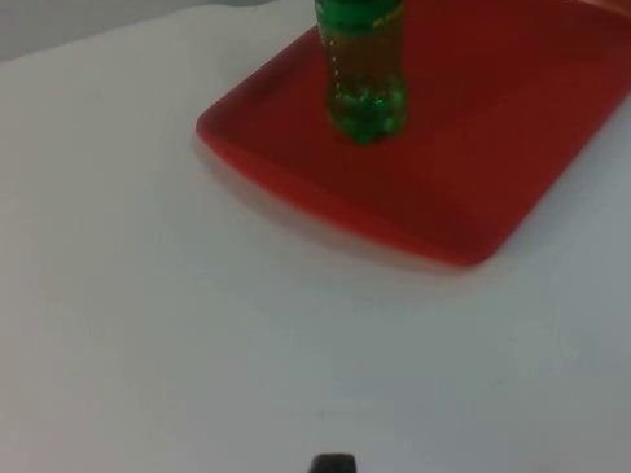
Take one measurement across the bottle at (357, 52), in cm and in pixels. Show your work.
Physical size ≈ 5.2 cm
Opposite edges: (326, 53), (401, 51)
Apparent size = √((401 - 326)² + (53 - 51)²) = 75 px
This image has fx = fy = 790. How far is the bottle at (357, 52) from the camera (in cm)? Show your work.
Depth = focal length · physical size / apparent size = 790 · 5.2 / 75 = 54.8 cm
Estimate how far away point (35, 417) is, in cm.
45.7
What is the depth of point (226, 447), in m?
0.441
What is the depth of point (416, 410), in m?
0.452
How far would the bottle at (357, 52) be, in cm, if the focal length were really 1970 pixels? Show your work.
Depth = focal length · physical size / apparent size = 1970 · 5.2 / 75 = 136.6 cm
